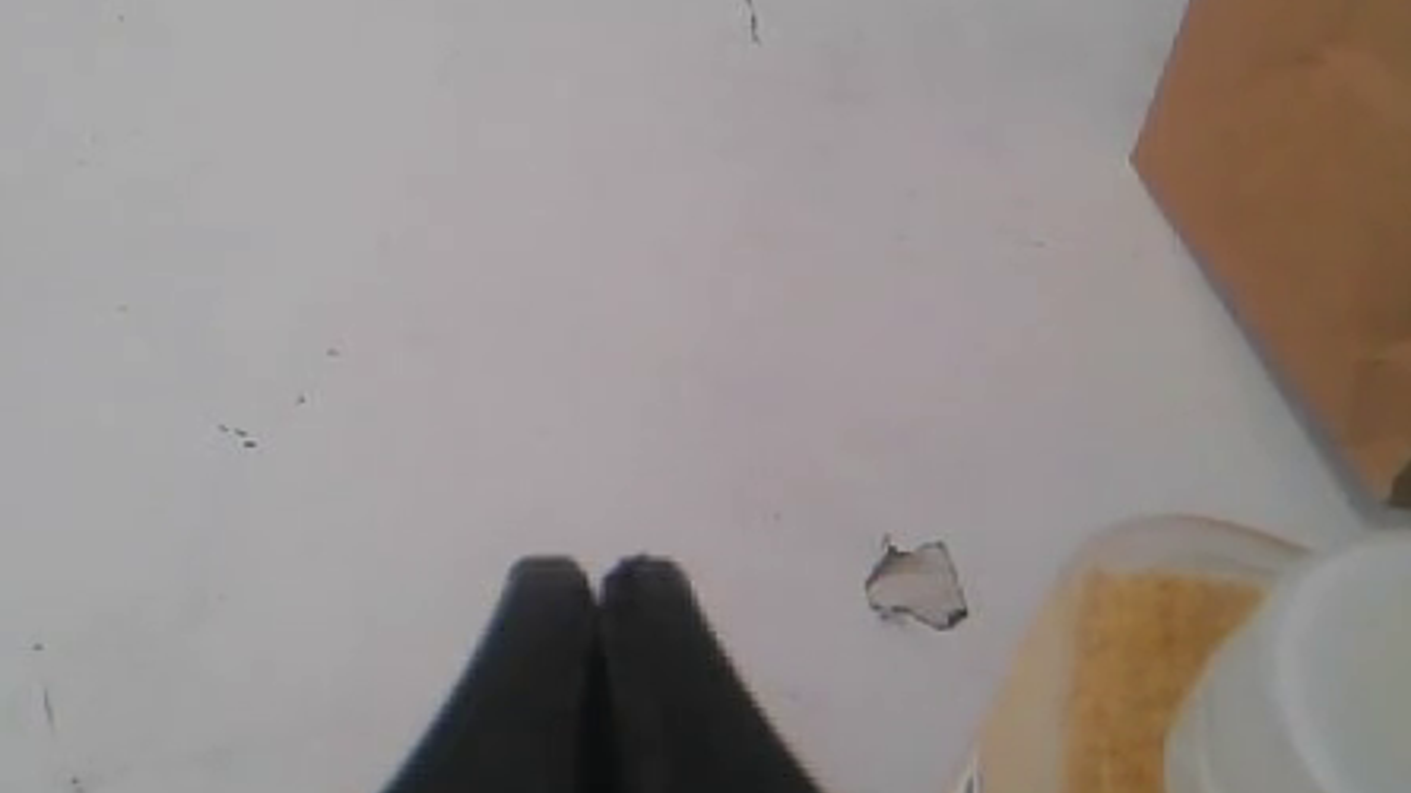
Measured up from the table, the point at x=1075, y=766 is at 0.124 m.
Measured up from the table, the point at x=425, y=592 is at 0.000 m.
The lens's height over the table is 0.252 m.
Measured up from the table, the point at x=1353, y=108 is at 0.079 m.
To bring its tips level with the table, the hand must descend 0.151 m.
